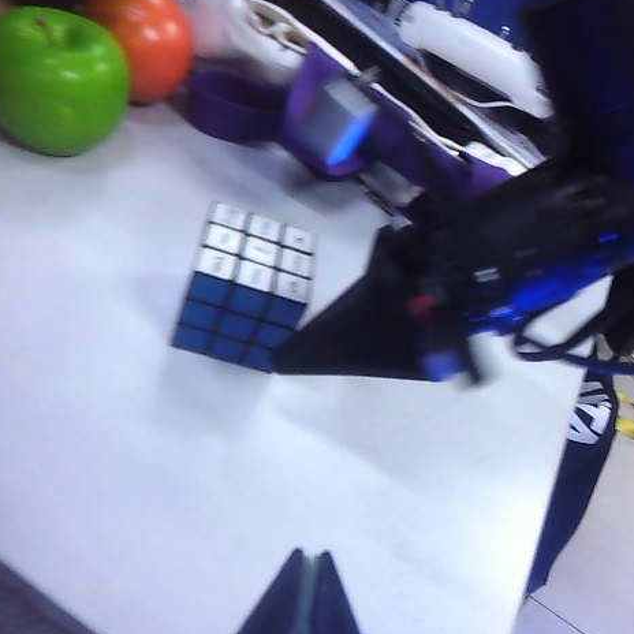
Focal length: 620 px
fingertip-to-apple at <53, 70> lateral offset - 16.1cm left.
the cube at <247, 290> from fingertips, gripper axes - 5.0cm left, 5.2cm down, 19.2cm forward.
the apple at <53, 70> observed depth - 33.0cm.
